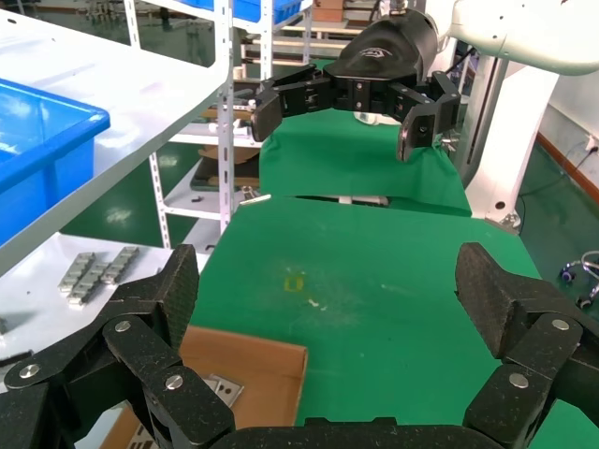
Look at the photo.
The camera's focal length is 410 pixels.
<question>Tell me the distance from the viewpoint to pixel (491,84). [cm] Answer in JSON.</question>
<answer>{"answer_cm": 167.0}</answer>
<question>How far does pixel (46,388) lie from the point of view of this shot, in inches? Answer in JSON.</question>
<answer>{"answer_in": 3.4}</answer>
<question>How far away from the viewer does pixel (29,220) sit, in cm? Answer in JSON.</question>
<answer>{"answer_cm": 32.1}</answer>
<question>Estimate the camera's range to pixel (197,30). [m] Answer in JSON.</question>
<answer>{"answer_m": 5.285}</answer>
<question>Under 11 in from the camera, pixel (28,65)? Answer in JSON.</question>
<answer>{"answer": false}</answer>
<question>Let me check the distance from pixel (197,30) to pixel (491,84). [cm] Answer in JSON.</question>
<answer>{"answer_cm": 462.1}</answer>
